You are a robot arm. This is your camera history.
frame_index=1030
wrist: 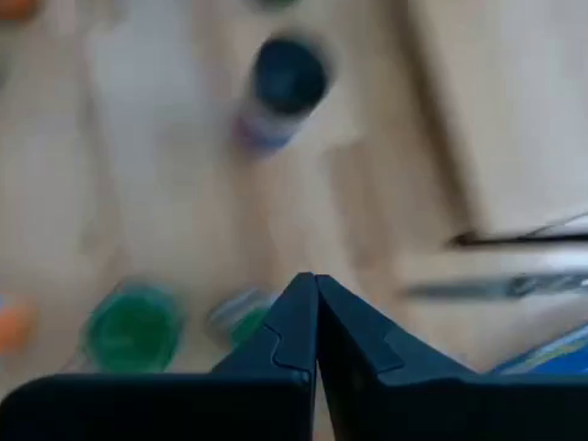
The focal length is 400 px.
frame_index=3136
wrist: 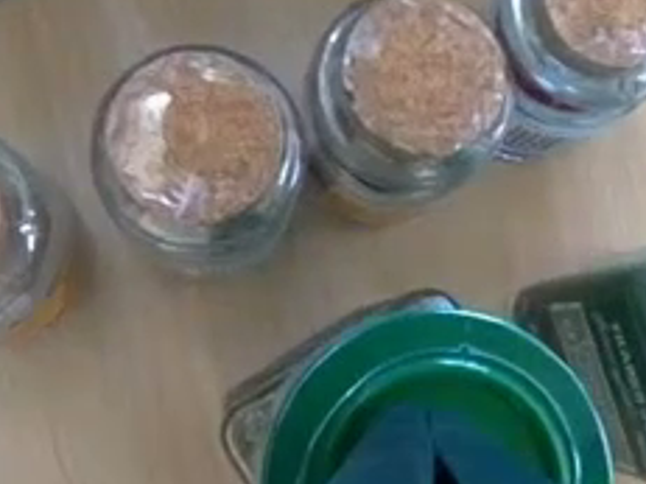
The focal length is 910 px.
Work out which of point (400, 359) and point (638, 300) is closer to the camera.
point (400, 359)
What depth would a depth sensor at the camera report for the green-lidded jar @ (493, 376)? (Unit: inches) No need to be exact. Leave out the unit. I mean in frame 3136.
4
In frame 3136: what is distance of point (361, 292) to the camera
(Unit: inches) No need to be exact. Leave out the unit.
9
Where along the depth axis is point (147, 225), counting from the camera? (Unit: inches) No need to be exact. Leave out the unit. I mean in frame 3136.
6
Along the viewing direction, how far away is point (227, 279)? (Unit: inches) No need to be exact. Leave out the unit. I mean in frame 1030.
12
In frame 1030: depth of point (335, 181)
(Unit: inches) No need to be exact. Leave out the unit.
13
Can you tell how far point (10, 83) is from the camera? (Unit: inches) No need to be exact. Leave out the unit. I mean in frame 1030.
11
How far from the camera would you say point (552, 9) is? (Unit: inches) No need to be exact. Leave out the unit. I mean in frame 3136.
7
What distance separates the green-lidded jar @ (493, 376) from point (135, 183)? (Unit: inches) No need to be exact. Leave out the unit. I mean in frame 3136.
3
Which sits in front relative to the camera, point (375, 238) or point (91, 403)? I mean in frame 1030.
point (91, 403)
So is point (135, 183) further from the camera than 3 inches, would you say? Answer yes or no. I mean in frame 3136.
yes
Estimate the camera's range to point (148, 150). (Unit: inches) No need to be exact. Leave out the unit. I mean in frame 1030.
12
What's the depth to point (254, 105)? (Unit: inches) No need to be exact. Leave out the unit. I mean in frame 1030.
9
